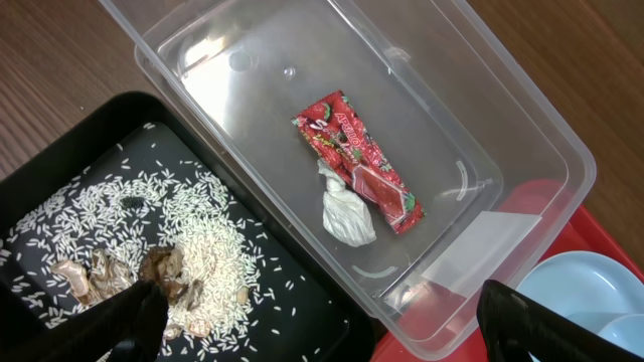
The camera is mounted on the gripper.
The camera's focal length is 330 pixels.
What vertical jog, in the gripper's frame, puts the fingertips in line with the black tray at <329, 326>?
For the arm to point straight at the black tray at <329, 326>, its up/down shift in the gripper's own frame is 16.0 centimetres down.
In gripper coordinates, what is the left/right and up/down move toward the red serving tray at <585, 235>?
The gripper should go 26.6 centimetres to the right and 12.1 centimetres down.
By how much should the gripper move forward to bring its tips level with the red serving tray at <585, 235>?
20.0 centimetres along the approach axis.
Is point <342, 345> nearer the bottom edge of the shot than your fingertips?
Yes.
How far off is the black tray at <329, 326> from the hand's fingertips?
Approximately 20.2 centimetres.
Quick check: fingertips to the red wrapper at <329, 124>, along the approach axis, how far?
About 20.2 centimetres.
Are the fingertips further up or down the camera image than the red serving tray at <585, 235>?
The fingertips are further down in the camera image.
